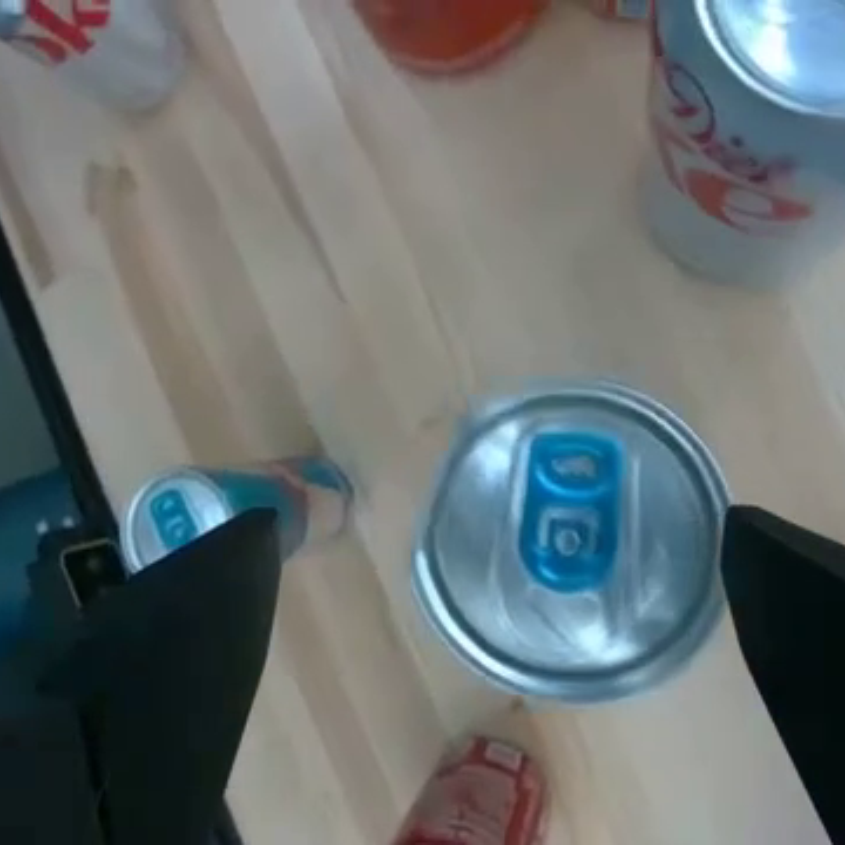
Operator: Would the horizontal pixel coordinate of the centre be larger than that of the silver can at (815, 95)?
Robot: No
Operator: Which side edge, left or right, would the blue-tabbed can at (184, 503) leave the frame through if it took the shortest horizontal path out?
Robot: Left
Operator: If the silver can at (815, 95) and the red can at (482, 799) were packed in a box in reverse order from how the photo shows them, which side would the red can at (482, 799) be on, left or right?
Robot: Right
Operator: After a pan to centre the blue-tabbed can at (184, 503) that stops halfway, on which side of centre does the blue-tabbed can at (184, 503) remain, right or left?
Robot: Left
